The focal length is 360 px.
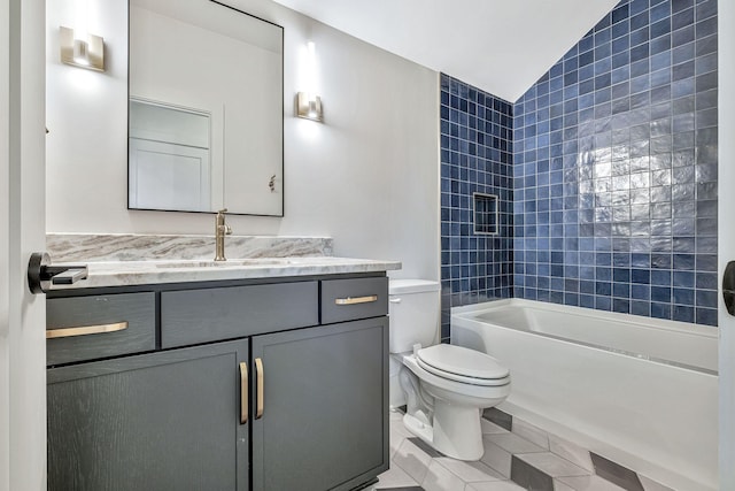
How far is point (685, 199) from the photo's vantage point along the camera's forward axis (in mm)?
2119

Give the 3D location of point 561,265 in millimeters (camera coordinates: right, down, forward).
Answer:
(1450, 146, 2729)

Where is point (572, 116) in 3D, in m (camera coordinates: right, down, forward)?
(1.49, -0.93, 2.64)

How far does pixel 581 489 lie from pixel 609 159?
199cm

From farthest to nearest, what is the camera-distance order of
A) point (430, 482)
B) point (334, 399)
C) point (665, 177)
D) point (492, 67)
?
point (492, 67), point (665, 177), point (430, 482), point (334, 399)

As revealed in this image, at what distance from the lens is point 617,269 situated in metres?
2.43

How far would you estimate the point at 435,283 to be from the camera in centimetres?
212

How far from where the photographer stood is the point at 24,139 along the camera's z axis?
0.50 m

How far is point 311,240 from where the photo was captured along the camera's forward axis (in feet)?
6.23

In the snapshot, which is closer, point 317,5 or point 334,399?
point 334,399

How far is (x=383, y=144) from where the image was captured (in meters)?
2.25

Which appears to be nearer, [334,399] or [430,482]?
[334,399]

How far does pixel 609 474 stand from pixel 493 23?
2494 millimetres

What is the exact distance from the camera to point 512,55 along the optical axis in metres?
2.56

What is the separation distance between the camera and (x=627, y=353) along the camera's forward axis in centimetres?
177

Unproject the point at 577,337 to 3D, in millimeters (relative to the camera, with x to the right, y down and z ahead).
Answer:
(1496, 656, 2600)

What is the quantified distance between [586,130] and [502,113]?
0.65 m

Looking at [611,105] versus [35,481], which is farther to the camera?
[611,105]

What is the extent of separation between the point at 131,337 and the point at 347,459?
2.77 ft

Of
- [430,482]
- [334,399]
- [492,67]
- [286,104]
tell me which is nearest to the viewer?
[334,399]

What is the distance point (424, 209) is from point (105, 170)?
1.74m

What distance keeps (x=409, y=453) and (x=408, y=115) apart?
195 centimetres

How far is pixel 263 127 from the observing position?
1.78 metres
